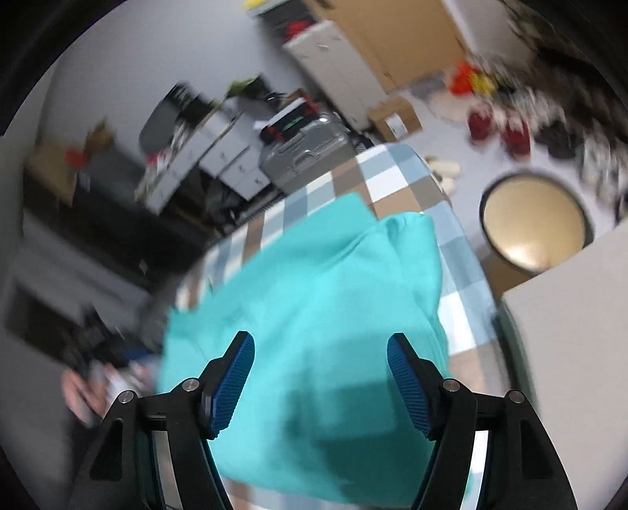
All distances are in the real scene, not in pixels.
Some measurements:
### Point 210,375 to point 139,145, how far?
It comes to 207.5 cm.

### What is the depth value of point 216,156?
Around 118.5 cm.

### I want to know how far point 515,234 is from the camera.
That's 35.2 cm.

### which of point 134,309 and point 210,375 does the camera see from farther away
The farther one is point 134,309.

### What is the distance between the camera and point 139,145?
About 127.9 cm from the camera.

